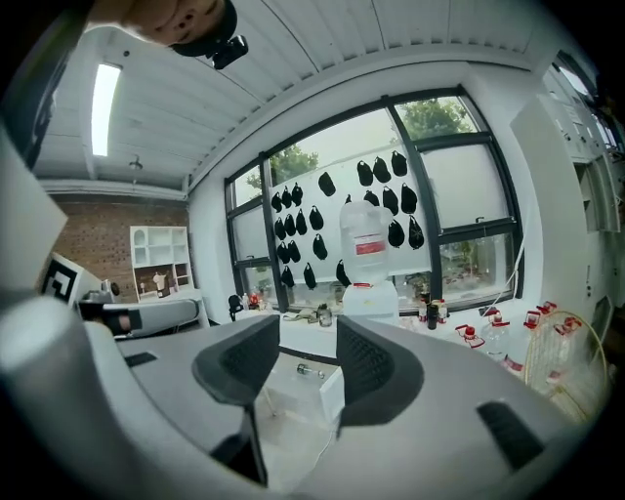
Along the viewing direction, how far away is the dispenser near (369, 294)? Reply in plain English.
Its depth is about 0.73 meters.

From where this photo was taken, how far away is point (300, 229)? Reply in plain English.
About 1.66 meters.

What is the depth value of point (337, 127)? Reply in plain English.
Looks like 1.40 meters.

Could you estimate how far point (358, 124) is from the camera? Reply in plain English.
About 1.28 meters.

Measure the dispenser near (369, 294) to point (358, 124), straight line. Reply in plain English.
Straight line: 1.67 meters.

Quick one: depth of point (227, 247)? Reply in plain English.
Close to 2.18 meters.

